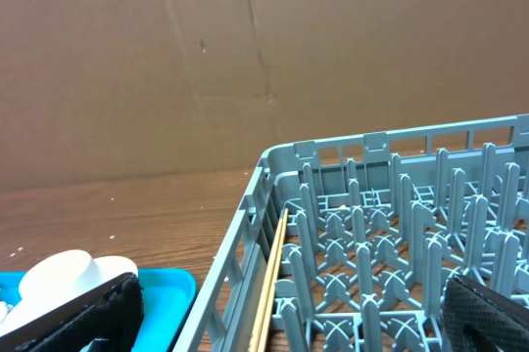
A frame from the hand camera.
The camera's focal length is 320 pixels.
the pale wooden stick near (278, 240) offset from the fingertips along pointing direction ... 0.231 meters
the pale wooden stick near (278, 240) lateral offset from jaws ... Left: 0.017 meters
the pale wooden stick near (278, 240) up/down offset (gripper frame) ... Down: 0.150 meters
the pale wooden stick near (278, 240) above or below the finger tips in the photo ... Above
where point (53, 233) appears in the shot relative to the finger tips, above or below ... Above
